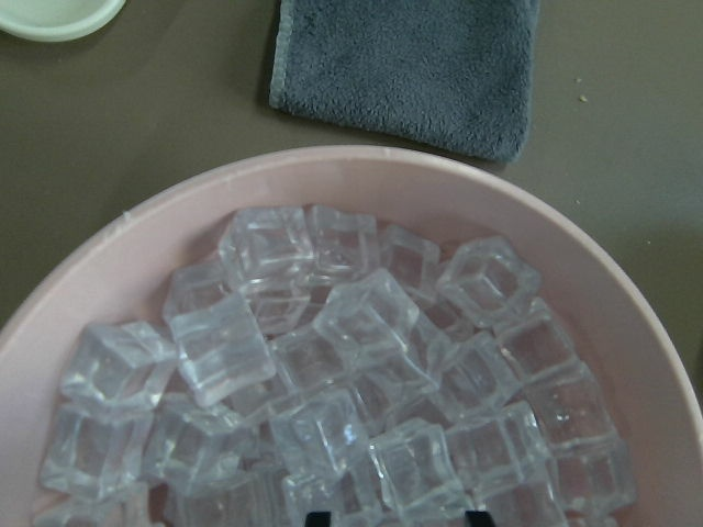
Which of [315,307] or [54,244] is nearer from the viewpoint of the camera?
[315,307]

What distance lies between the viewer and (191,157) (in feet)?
0.738

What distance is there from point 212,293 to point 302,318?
0.106ft

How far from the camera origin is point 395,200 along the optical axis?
172mm

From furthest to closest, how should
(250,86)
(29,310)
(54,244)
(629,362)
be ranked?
(250,86), (54,244), (629,362), (29,310)

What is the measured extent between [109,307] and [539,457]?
0.149 meters

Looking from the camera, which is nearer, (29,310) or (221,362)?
(29,310)

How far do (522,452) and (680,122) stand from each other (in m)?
0.214

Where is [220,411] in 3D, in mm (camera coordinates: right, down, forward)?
(-45, 50, 171)

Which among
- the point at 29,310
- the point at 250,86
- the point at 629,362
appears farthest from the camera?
the point at 250,86

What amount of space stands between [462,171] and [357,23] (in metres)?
0.117

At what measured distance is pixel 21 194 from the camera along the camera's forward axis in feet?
0.689

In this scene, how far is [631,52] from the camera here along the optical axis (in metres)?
0.277

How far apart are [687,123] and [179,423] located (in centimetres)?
29.5

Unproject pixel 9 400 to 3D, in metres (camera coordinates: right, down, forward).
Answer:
(-0.092, 0.037, 0.136)

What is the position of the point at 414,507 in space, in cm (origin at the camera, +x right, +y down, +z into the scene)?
(2.0, 8.1, 16.8)

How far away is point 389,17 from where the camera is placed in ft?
0.786

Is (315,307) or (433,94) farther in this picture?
(433,94)

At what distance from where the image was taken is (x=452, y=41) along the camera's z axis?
24.4cm

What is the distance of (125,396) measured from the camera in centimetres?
16.2

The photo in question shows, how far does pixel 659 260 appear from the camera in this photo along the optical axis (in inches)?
10.42

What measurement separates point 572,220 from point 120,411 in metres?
0.220

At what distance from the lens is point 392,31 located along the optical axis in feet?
0.784
